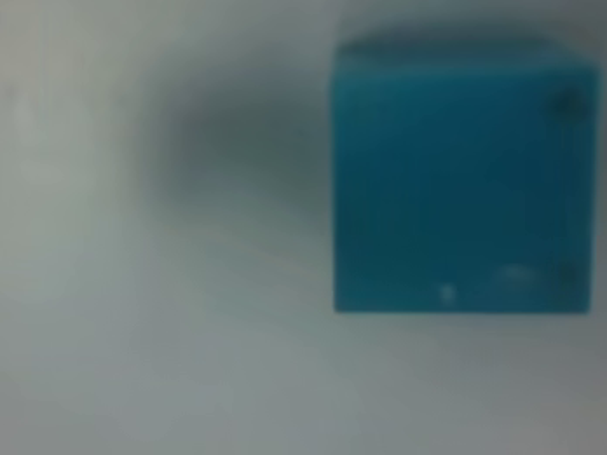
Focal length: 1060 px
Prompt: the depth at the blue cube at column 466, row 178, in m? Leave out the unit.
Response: 0.168

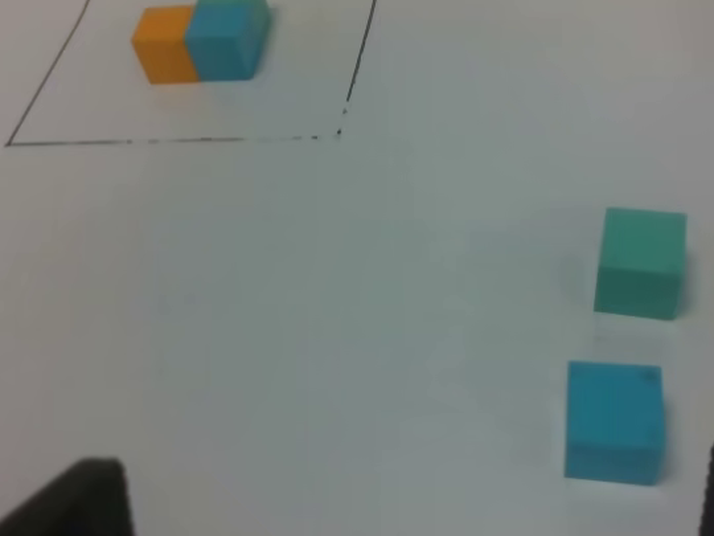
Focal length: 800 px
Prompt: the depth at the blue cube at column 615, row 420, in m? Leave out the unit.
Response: 0.344

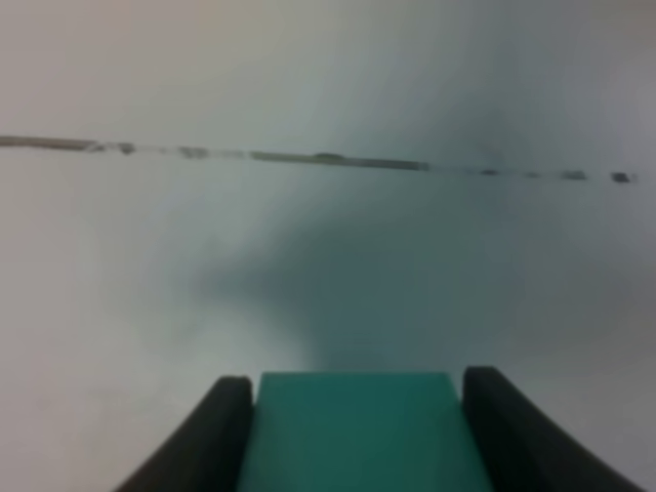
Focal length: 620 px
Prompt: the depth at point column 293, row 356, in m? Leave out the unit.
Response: 0.172

